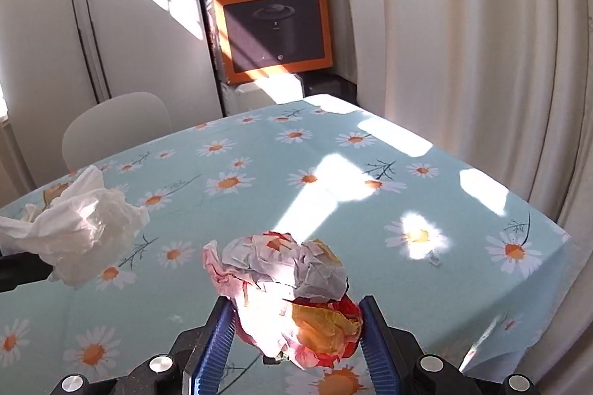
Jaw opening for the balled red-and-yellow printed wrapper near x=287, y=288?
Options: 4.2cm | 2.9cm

4.2cm

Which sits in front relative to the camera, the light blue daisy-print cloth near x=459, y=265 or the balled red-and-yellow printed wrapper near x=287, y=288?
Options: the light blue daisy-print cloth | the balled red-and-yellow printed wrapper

the balled red-and-yellow printed wrapper

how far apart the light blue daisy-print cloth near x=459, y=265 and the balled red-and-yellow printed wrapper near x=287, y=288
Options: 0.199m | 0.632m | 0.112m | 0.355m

0.199m

